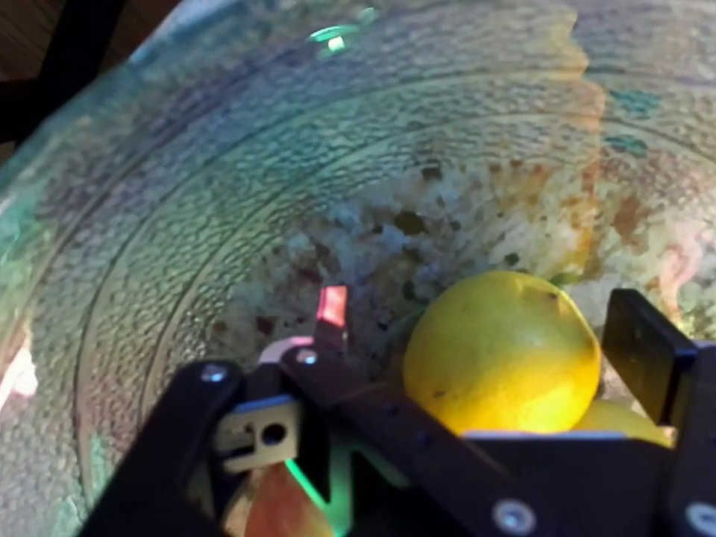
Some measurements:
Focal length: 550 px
Q: What distance separates pixel (485, 346) from the camera? Give it in centimetres. Tell me briefly.
A: It's 15.4 centimetres away.
Q: Let me know the depth of the yellow lemon at (503, 351). Give it in centimetres. Tell me briefly.
A: The yellow lemon at (503, 351) sits about 15.2 centimetres away.
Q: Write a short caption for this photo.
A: Robot gripper reaching into a fruit bowl
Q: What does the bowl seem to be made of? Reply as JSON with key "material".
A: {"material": "glass"}
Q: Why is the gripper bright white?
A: It isn't; it's mostly black.
Q: What's the camera's distance to the reddish fruit at (291, 504)? Give it in centimetres. Tell me briefly.
A: About 16.2 centimetres.
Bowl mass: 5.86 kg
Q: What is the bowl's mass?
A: 5.86 kg
